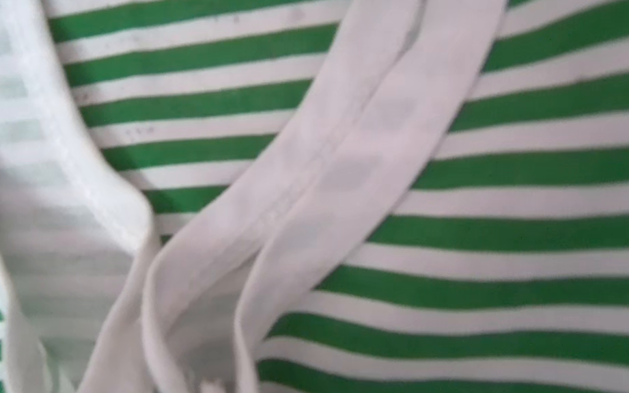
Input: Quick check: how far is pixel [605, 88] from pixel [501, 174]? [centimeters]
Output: 1.9 cm
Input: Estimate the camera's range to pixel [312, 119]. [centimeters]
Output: 8.6 cm
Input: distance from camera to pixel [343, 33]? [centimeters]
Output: 8.4 cm
